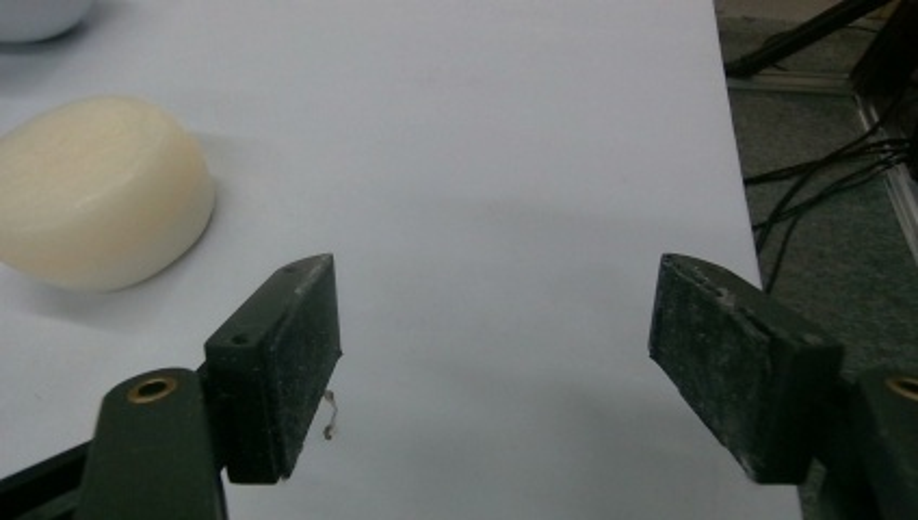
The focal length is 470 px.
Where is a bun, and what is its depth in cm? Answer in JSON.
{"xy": [98, 193], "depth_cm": 13.5}
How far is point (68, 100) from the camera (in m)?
0.225
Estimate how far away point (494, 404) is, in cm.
12.1
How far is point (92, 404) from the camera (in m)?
0.132
